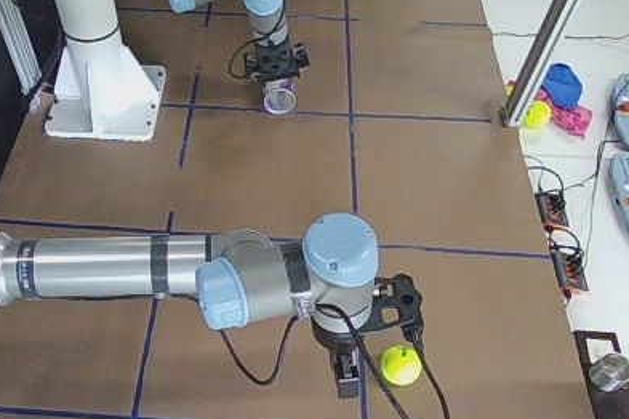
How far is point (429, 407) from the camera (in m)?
1.04
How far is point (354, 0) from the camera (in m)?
1.75
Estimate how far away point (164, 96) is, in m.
1.49
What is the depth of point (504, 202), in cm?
130.3
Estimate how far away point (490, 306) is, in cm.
115.3
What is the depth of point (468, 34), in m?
1.65
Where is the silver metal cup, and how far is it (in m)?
(608, 371), 1.080 m
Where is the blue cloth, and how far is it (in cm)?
(562, 85), 165.8 cm
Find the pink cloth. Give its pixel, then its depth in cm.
(576, 120), 157.1 cm
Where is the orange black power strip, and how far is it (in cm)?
(568, 263), 128.6 cm
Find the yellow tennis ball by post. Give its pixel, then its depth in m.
(538, 112), 1.544 m
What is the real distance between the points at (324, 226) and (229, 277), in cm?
11.0
